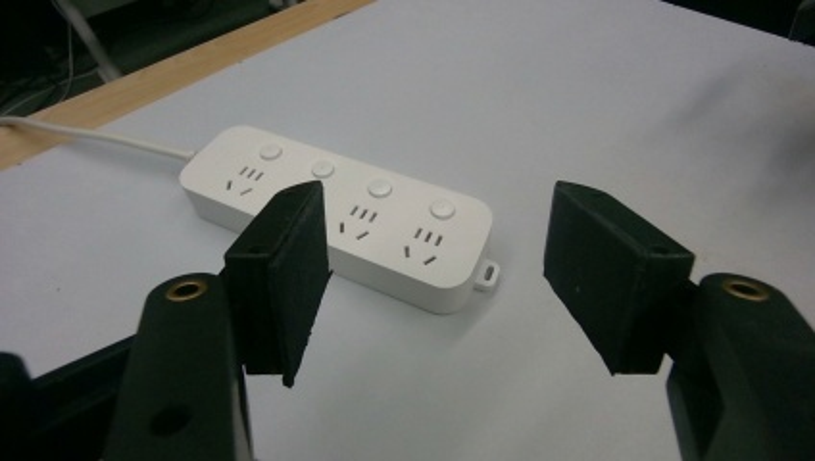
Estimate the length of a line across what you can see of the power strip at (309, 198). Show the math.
Physical size ≈ 21.8 cm
Opposite edges: (197, 153), (499, 274)
Size in the image = √((499 − 197)² + (274 − 153)²) = 325 px
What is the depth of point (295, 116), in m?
0.360
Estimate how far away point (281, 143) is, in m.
0.294
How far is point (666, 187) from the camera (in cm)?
30.2
